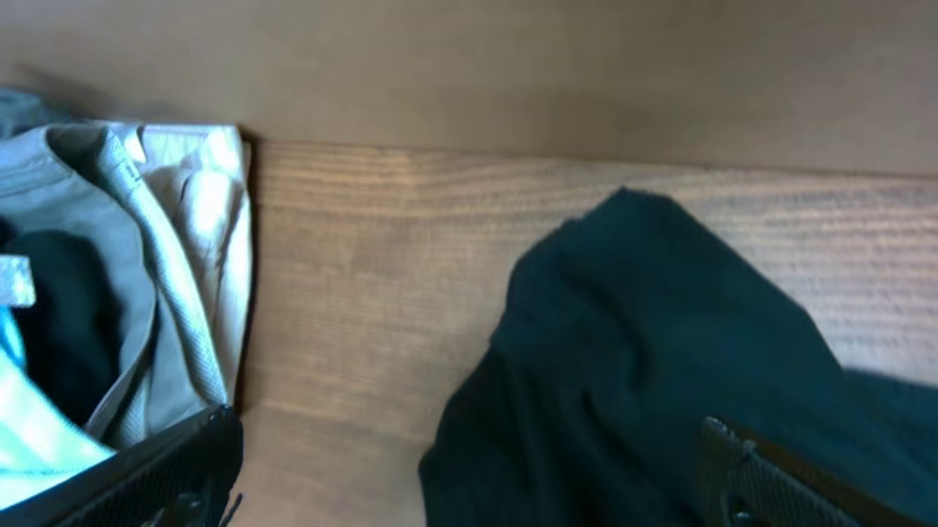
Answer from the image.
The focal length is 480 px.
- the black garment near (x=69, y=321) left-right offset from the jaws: left 192 millimeters
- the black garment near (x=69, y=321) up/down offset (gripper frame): down 51 millimeters
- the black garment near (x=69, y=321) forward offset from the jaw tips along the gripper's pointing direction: 119 millimeters
